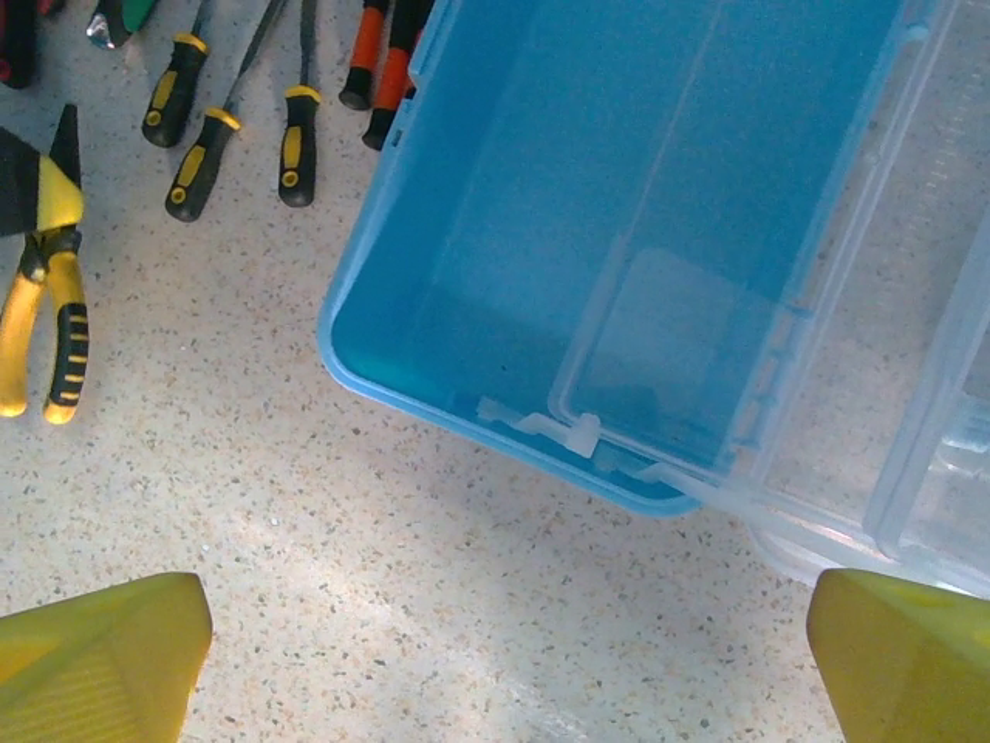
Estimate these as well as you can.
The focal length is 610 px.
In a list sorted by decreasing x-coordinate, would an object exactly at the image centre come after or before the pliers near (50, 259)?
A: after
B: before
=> B
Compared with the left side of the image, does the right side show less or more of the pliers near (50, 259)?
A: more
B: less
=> B
